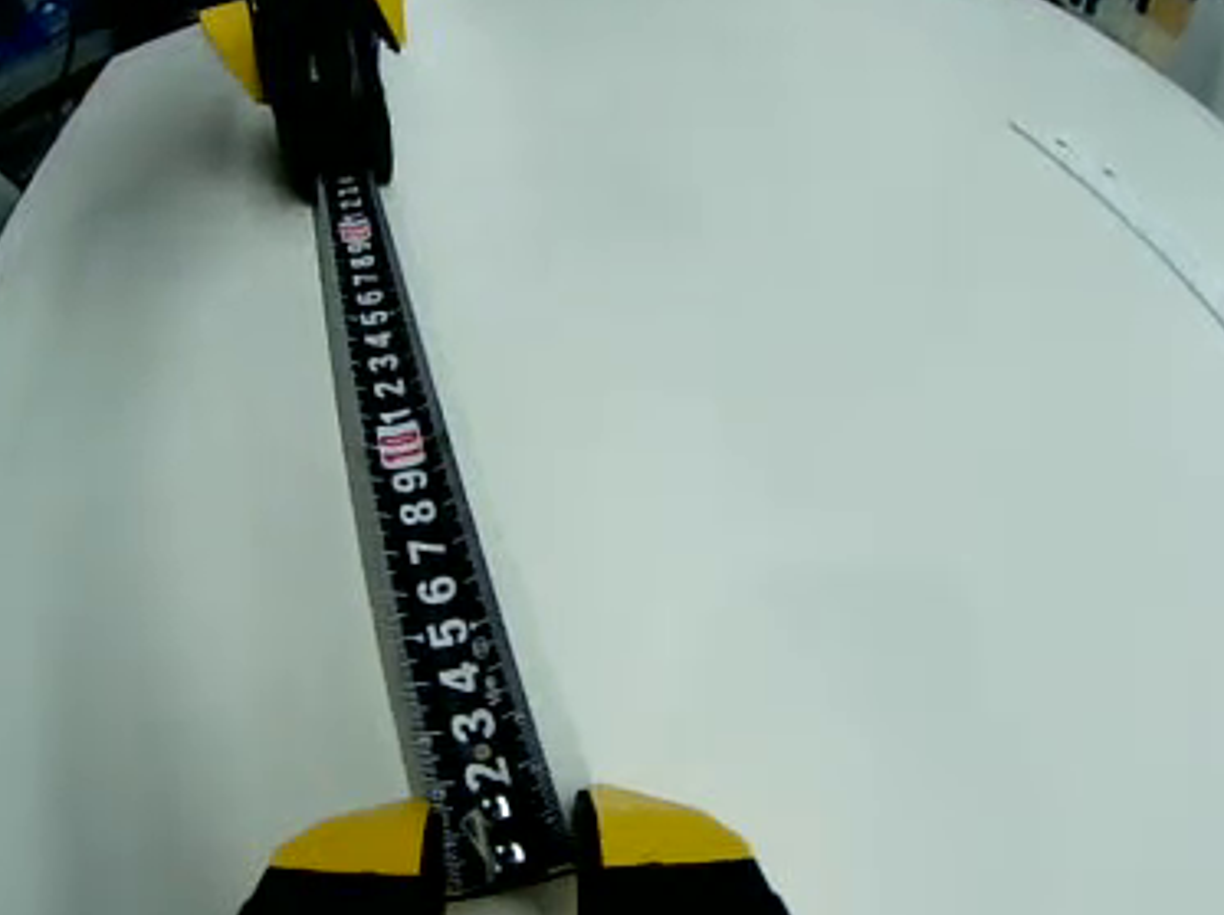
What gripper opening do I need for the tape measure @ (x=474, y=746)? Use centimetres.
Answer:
Just about 2.6 cm.
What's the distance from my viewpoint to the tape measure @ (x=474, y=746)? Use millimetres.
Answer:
Close to 120 mm.
